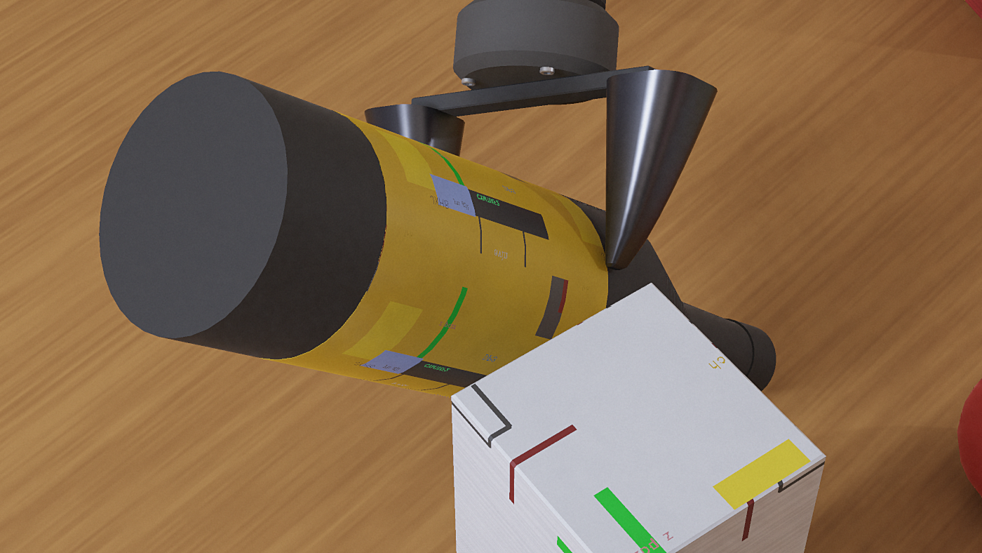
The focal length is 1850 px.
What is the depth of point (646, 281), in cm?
62.7
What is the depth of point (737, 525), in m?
0.499
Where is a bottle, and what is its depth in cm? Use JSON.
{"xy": [354, 245], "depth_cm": 51.4}
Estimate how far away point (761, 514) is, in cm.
50.4
